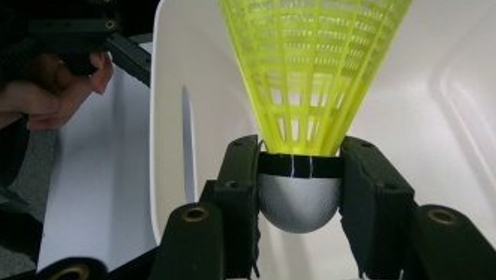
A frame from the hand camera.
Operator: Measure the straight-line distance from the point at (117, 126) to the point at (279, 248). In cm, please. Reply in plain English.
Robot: It's about 19.8 cm.
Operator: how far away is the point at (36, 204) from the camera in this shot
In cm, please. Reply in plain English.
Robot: About 105.8 cm.
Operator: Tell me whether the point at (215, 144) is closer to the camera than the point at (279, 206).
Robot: Nope
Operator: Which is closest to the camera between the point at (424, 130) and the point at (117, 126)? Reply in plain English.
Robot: It's the point at (424, 130).
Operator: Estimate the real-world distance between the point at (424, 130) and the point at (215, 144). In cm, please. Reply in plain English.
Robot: They're about 18.6 cm apart.
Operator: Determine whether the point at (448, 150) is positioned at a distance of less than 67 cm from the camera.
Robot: Yep
